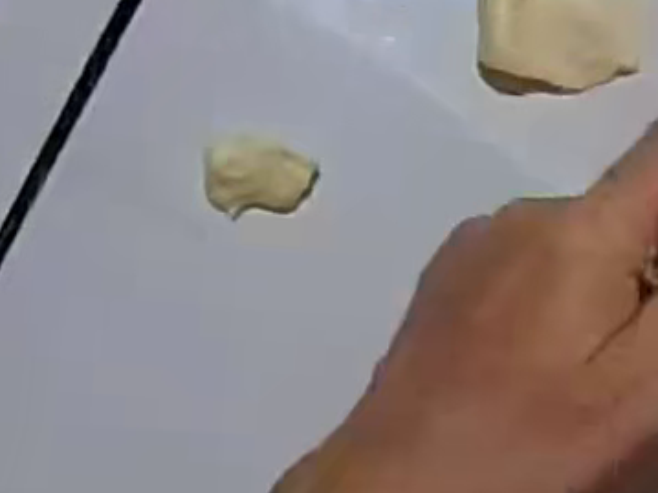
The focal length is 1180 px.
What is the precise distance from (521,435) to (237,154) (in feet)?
0.525

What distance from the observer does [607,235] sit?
281 mm

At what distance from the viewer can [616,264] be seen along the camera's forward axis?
0.278m

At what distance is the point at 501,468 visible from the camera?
27.5 centimetres

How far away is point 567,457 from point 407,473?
0.127 ft

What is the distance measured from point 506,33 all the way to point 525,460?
0.164 m

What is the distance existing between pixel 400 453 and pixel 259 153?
0.145 m

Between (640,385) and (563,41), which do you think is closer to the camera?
(640,385)

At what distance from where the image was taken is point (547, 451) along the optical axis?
0.273m

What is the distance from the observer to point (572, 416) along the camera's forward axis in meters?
0.273

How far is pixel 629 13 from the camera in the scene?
38.6 cm

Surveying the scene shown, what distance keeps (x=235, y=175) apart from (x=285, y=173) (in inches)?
0.62

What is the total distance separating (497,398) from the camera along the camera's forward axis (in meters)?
0.277

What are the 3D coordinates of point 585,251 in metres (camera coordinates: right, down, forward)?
(0.061, 0.001, 0.279)

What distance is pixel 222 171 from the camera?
0.392 m

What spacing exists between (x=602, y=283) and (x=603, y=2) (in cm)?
14.3

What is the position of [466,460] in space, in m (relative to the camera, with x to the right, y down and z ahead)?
(0.032, 0.051, 0.277)

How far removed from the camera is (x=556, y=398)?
273 millimetres

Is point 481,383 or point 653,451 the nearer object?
point 481,383

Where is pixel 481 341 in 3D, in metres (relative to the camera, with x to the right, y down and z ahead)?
(0.036, 0.023, 0.282)
